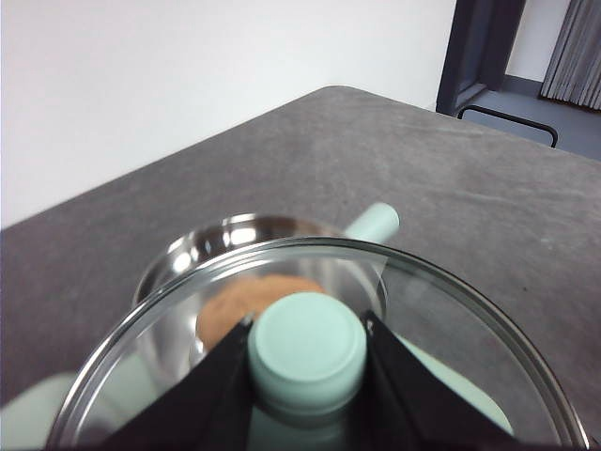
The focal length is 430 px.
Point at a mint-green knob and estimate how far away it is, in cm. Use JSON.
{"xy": [307, 351], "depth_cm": 10.1}
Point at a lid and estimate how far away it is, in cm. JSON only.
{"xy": [454, 329], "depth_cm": 16.6}
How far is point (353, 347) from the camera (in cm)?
10.3
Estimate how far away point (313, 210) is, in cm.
57.1
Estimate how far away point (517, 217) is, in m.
0.573
